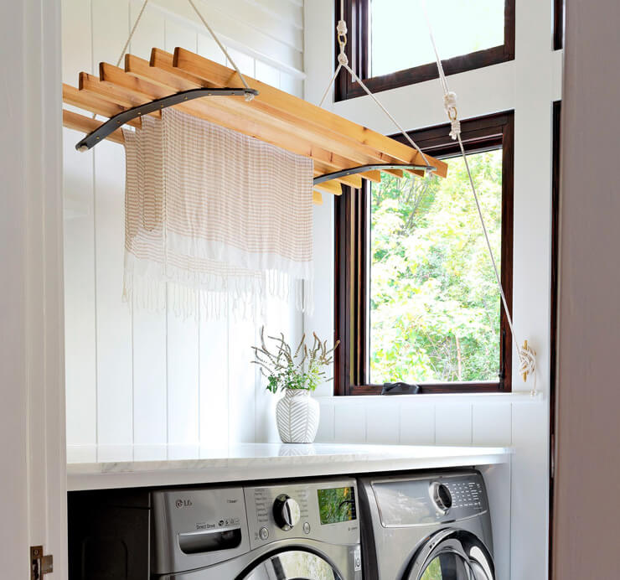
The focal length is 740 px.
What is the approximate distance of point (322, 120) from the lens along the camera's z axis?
2113 millimetres

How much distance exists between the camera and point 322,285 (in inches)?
127

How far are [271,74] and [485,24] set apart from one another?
91cm

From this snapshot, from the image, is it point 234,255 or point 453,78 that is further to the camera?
point 453,78

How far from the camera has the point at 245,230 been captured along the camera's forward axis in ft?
7.37

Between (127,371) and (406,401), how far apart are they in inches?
42.7

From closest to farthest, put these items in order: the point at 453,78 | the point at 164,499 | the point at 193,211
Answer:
the point at 164,499 < the point at 193,211 < the point at 453,78

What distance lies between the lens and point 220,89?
68.4 inches

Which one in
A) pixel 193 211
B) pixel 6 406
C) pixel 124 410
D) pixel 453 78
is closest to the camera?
pixel 6 406

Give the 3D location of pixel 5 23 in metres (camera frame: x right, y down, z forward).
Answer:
(-0.28, -0.24, 0.67)

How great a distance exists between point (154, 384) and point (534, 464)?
53.2 inches

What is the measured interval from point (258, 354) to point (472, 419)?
2.96 ft

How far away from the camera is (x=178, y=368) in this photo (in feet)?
8.74

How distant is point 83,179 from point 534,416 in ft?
5.64

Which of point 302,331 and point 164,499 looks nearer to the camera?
point 164,499

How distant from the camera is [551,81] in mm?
2672

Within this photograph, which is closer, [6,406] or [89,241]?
[6,406]

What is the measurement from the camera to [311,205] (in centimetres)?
248

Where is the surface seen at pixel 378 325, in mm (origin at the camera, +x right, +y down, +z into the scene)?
(294, 153, 3166)

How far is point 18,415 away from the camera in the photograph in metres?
0.68

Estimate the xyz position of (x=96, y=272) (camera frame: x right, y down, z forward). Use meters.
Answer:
(-0.68, -0.06, 2.36)

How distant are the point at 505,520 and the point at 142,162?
1748 mm

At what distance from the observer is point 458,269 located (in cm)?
295
